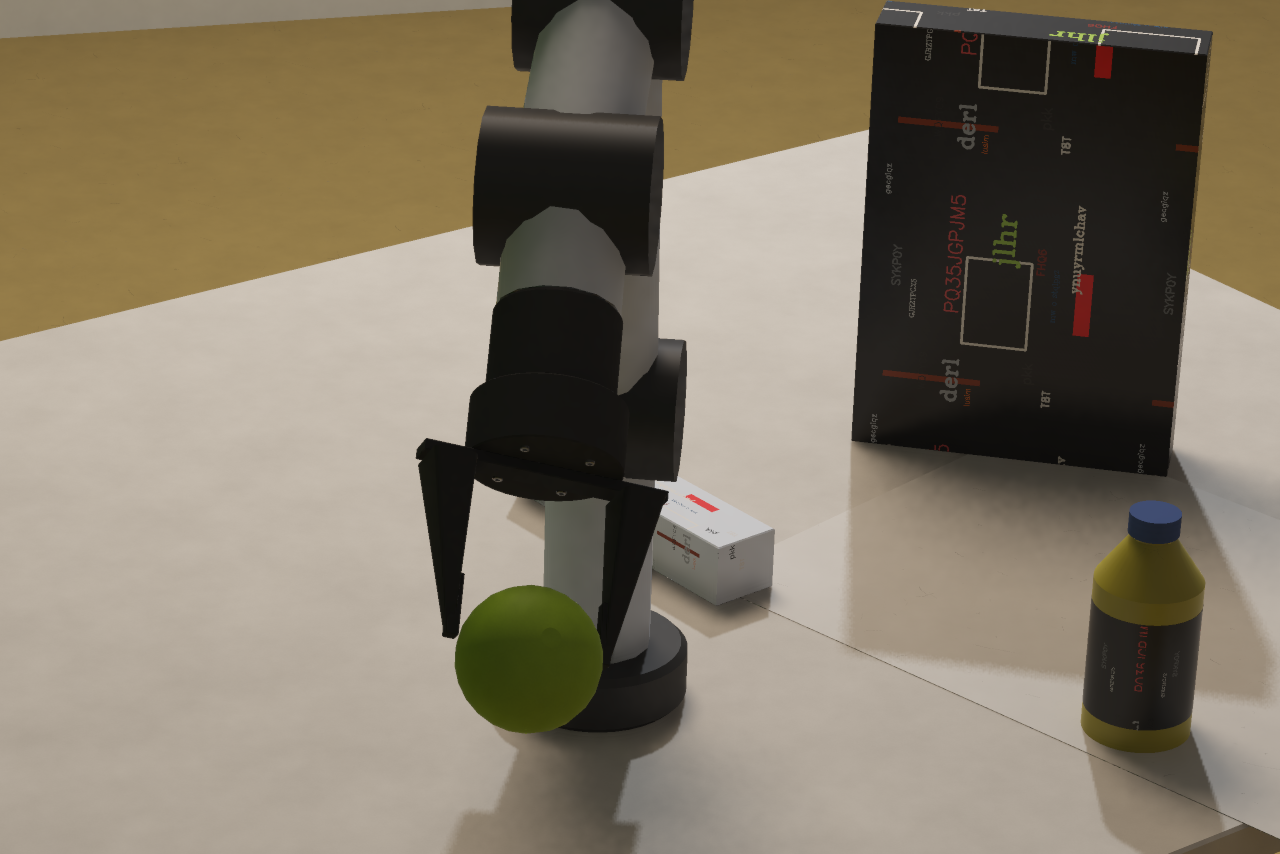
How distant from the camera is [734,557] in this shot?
93.59 inches

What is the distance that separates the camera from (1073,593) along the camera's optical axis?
2.413 metres

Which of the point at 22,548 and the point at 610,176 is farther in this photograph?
the point at 22,548

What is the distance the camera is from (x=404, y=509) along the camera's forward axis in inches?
98.22

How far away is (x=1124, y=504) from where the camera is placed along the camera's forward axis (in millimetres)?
2531

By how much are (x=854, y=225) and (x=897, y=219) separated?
432 millimetres

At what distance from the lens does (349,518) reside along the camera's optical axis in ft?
8.138

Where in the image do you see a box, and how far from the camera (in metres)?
(1028, 235), 2.521 metres

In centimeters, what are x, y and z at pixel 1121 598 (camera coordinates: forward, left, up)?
(219.6, -27.4, -9.8)

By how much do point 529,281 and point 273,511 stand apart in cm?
60.3

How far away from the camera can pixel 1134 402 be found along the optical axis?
8.378 ft

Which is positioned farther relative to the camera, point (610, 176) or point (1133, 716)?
point (1133, 716)

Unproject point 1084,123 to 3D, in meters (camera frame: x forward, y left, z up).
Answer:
(2.482, -0.286, 0.195)

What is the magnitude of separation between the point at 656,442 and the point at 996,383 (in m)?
0.466

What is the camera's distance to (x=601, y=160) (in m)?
1.938

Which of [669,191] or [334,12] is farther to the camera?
[334,12]

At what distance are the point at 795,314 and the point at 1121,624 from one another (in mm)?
655

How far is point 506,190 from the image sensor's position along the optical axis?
76.37 inches
